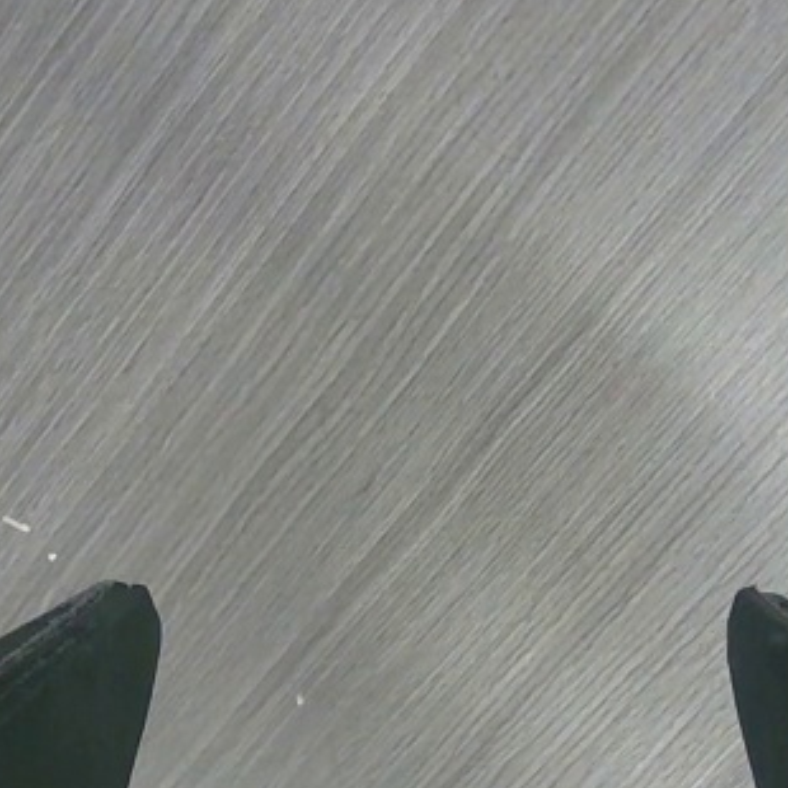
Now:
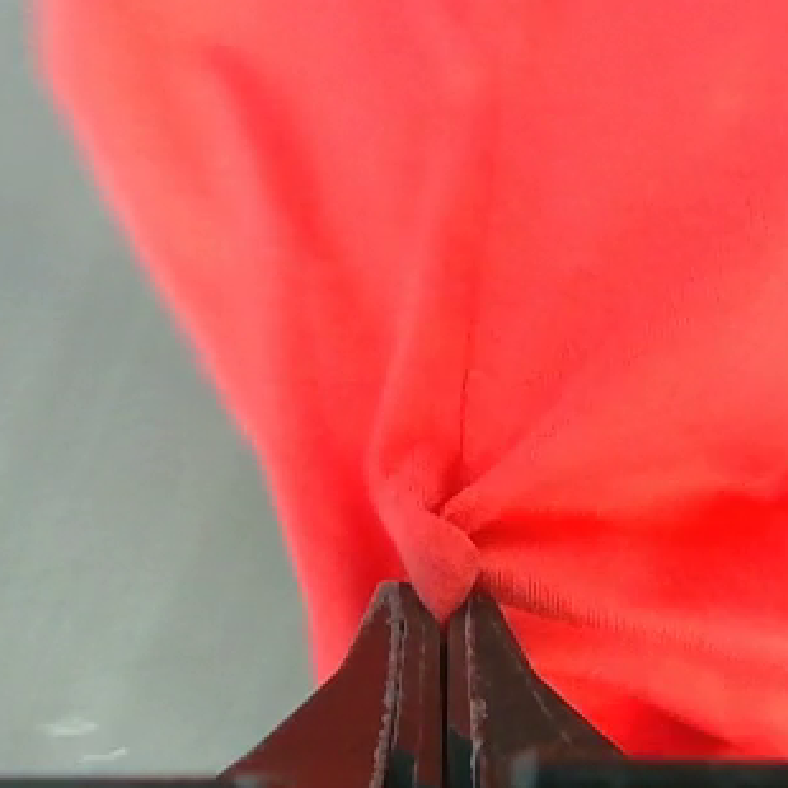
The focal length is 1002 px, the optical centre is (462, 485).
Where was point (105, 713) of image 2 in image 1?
[51, 514]
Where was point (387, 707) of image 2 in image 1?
on the gripper
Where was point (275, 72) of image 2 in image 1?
out of view
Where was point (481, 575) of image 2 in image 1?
moved
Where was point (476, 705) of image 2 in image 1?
on the gripper
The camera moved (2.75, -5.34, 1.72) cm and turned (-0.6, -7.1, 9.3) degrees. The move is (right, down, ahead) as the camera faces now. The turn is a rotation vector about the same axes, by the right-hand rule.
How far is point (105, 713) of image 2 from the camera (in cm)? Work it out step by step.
Same point in image 1: (51, 514)
Lens distortion: small
Without the rotation = (51, 514) rotated by (0.6, 7.1, -9.3) degrees = (198, 556)
Parallax in y = 556 - 713 = -157 px
Pixels from centre = 556 - 485 = 71 px
Depth = (focal length * move down - pixels from centre * move ahead) / parallax = (1002 * (-5.34) - 71 * 1.72) / (-157) = (-5350.68 - 122.12) / (-157) = -5472.8 / (-157) = 34.9 cm
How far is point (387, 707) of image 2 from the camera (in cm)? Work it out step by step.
Same point in image 1: it moves with the camera, so can't triangulate
Depth ~ 9.4 cm
